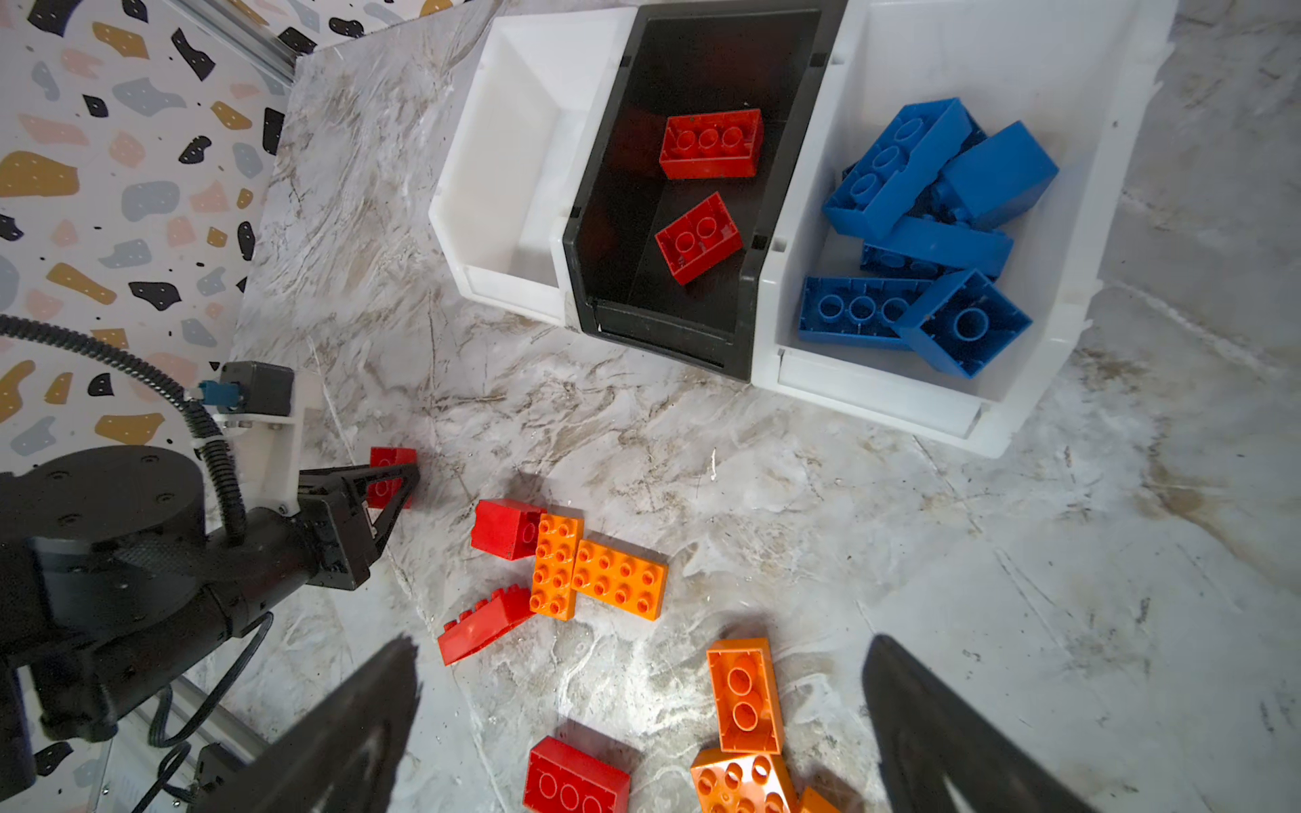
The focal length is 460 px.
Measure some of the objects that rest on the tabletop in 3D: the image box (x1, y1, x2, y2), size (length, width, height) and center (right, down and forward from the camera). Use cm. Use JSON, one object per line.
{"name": "orange toy brick", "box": [707, 639, 784, 754], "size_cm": [5.1, 3.4, 2.3], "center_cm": [5.5, 14.8, 25.8]}

